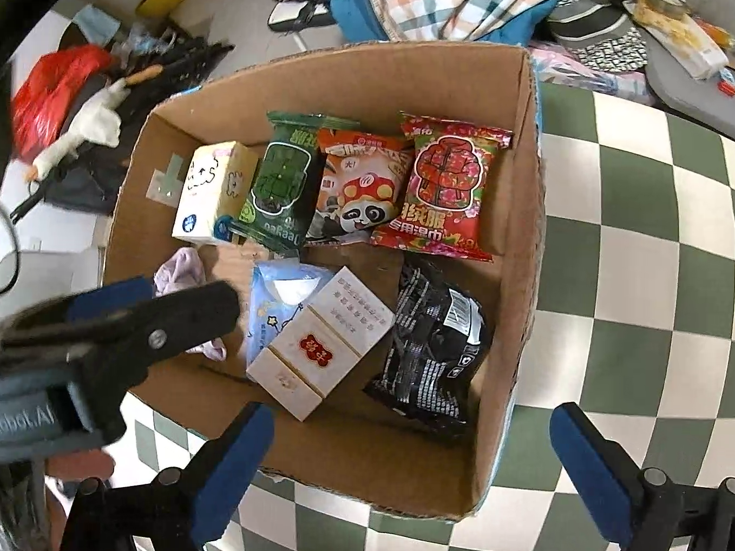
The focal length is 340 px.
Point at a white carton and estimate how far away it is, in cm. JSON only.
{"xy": [321, 350], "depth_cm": 22.8}
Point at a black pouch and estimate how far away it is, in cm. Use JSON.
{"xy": [435, 353], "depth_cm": 21.7}
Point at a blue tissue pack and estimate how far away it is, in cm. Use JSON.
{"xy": [275, 309], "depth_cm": 24.9}
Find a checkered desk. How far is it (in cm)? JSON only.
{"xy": [657, 293], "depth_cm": 21.7}
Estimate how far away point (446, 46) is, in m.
0.146
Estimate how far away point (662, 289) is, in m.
0.215
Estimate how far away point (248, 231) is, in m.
0.256
